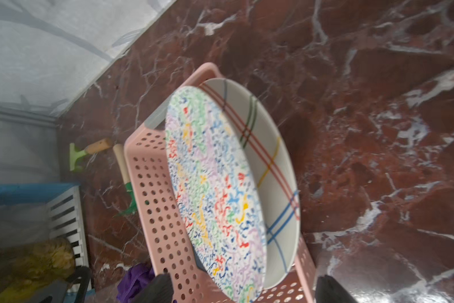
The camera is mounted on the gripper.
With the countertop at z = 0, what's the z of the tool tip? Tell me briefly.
The drop is 18.6 cm.
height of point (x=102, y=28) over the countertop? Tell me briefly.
Its height is 3.8 cm.
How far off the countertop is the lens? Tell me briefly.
It's 27.2 cm up.
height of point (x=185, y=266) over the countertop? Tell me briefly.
Its height is 1.8 cm.
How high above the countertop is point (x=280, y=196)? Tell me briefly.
It's 10.4 cm up.
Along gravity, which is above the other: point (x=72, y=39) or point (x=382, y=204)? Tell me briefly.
Point (x=72, y=39) is higher.
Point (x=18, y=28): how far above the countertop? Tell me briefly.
Its height is 14.2 cm.
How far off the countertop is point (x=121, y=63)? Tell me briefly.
Its height is 0.0 cm.
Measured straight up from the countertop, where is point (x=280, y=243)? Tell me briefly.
Its height is 9.9 cm.
